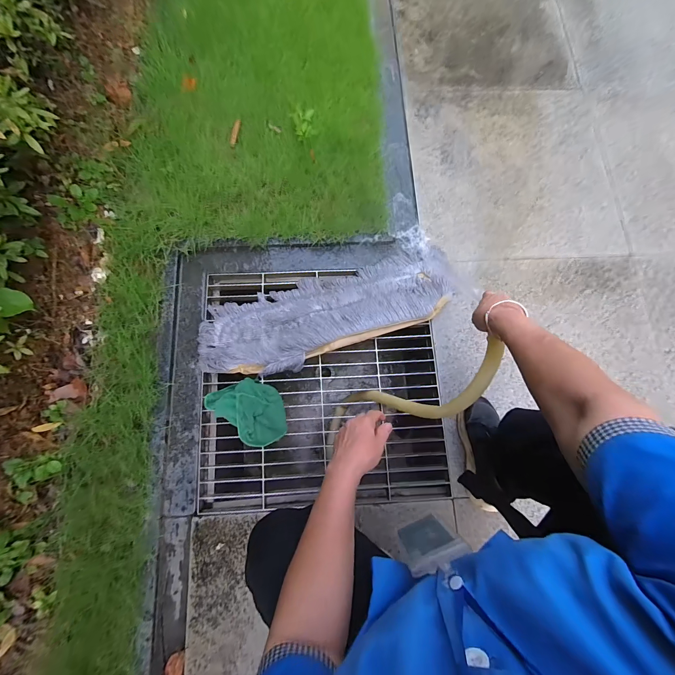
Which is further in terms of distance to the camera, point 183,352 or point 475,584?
point 183,352

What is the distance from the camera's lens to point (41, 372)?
729 mm

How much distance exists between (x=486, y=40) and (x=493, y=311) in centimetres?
109.0

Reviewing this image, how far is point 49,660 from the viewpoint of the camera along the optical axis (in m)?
0.603

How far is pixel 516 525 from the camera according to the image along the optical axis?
17.67 inches

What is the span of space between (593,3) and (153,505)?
1.983 meters

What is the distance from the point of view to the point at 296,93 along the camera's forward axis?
2.863 ft

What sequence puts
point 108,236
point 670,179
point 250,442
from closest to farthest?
point 250,442 < point 108,236 < point 670,179

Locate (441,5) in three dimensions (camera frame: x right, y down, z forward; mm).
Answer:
(348, -1116, 1057)

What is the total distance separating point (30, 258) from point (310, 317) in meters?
0.655

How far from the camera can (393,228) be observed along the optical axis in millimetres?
863

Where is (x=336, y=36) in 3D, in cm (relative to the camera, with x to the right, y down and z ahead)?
(-0.2, -87.5, 91.3)

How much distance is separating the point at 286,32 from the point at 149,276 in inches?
31.28

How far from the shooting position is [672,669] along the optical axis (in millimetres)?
162

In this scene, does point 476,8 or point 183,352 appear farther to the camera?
point 476,8

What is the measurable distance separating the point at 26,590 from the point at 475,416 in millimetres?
1035

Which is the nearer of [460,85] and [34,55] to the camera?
[34,55]

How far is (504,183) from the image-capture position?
899 mm

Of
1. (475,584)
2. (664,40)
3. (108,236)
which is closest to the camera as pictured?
(475,584)

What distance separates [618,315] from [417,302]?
51.8 cm

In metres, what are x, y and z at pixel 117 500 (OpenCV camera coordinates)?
(-0.477, 0.355, 0.684)

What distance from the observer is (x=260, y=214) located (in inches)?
33.14

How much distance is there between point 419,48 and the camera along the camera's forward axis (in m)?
1.004
